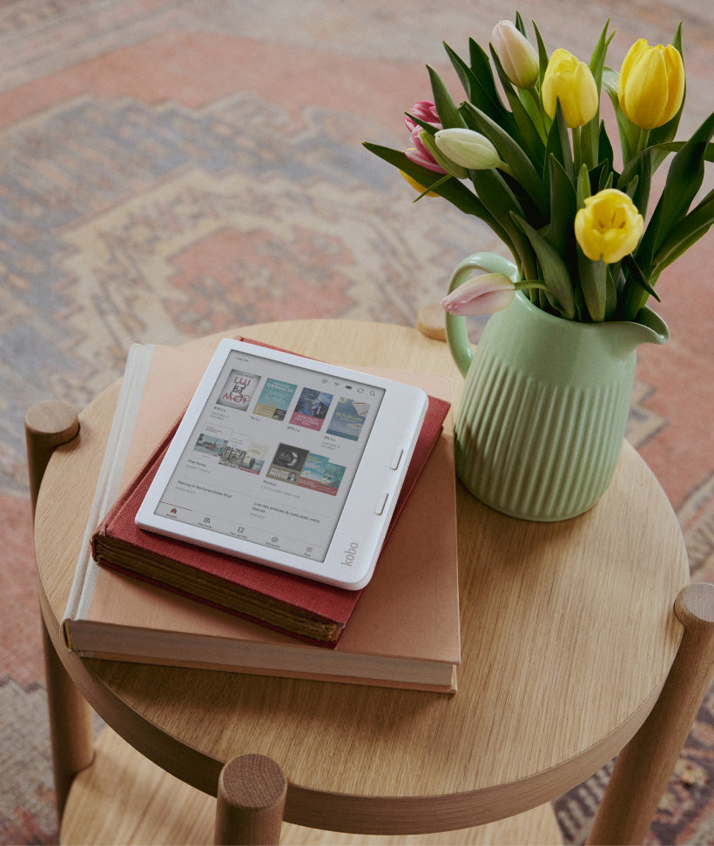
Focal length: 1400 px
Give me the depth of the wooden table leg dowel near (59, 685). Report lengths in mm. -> 1122 mm
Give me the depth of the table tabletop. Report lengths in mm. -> 887 mm
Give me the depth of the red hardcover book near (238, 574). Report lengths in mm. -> 882 mm
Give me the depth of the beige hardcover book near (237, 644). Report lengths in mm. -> 887 mm
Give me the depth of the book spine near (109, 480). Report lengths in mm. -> 969 mm
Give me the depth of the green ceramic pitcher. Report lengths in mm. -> 939 mm
